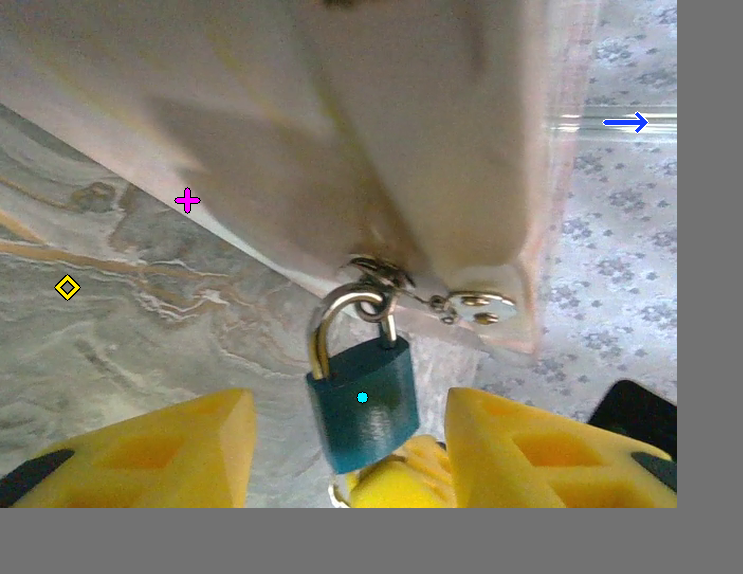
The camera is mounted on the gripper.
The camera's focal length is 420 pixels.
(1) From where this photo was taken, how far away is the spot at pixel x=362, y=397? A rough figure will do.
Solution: Maybe 91 millimeters.
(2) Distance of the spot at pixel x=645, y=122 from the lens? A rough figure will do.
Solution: Close to 655 millimeters.
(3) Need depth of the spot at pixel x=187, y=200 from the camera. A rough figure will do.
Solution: The spot at pixel x=187, y=200 sits about 98 millimeters away.
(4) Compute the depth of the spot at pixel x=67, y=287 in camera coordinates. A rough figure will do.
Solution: Estimated at 86 millimeters.
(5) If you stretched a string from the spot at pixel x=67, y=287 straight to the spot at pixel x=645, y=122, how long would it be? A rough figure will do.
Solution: They're about 815 millimeters apart.
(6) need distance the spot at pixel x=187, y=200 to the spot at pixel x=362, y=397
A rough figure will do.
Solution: Best guess: 60 millimeters.
